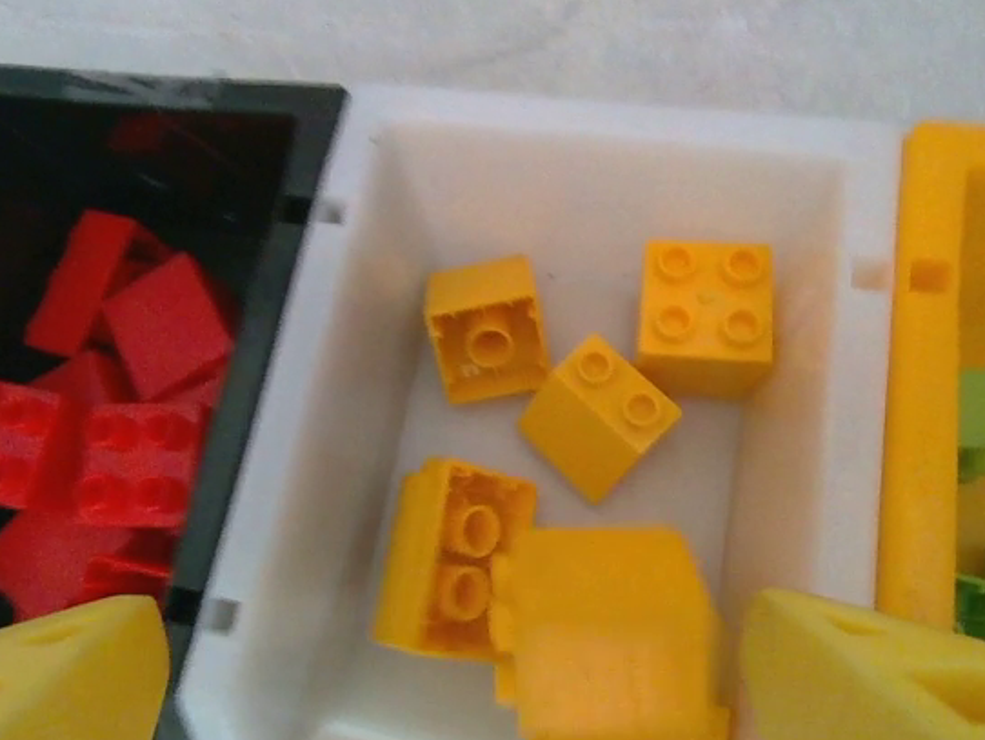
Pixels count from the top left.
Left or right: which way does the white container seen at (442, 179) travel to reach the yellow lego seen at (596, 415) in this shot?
right
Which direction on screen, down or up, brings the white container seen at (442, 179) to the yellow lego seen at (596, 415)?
down
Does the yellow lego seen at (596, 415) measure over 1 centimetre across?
yep
